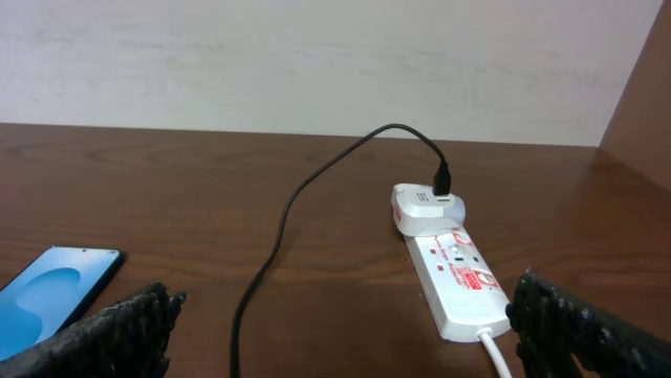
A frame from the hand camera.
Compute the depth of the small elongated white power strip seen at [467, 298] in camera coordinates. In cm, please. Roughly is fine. around 28 cm
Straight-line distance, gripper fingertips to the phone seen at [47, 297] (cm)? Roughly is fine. around 30 cm
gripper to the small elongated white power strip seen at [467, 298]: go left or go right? right
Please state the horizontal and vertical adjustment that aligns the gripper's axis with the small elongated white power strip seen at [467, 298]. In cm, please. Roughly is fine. right by 11 cm / down by 13 cm
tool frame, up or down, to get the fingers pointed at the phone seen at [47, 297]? down
